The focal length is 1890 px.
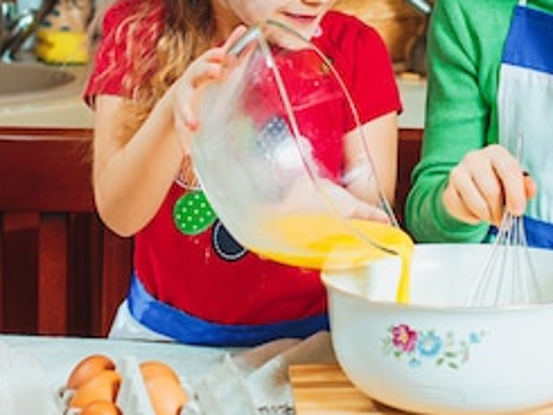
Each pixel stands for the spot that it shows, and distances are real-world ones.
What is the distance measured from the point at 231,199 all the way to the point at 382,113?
1.46 feet

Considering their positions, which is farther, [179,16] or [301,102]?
[179,16]

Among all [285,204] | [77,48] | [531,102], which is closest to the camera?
[285,204]

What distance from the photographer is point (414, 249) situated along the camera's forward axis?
4.85 ft

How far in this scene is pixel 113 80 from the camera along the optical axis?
1.73 m

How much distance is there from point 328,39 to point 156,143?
0.34 meters

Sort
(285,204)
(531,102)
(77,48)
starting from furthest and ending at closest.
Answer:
(77,48), (531,102), (285,204)

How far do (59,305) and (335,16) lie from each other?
466 millimetres

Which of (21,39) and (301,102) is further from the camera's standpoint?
(21,39)

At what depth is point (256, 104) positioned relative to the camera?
1388 millimetres

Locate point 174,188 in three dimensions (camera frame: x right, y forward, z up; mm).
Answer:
(-100, 1878, 19)

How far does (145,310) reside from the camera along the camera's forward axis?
1.88 m

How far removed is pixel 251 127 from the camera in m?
1.38

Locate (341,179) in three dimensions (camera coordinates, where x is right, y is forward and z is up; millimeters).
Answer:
(50, 1462, 22)

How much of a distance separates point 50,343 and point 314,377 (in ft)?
0.84

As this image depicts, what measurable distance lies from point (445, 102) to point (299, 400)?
402 millimetres

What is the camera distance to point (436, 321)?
130 centimetres

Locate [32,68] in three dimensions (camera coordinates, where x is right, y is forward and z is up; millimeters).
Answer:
(-379, 2983, 217)

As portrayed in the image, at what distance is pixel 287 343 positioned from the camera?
160cm

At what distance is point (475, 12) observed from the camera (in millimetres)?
1691

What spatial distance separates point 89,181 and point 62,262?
0.12 metres

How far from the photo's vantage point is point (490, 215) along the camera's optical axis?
1.42 meters

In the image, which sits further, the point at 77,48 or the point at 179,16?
the point at 77,48
